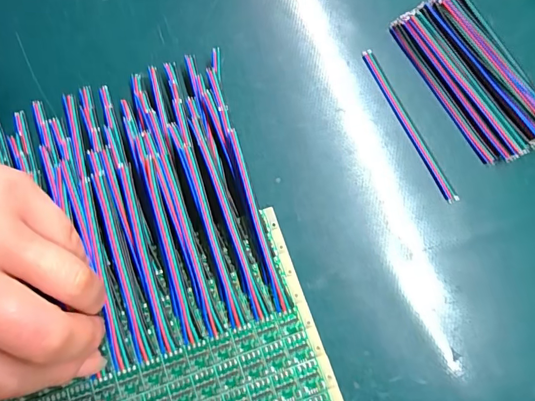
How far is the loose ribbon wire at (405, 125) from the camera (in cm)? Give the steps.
Edges: (364, 51), (453, 201)
Real span ~ 10.0 cm
Span in the image = sqrt((453 - 364)**2 + (201 - 51)**2) = 174 px
Focal length ~ 410 px
Depth = focal length * real span / span in the image = 410 * 10.0 / 174 = 23.6 cm
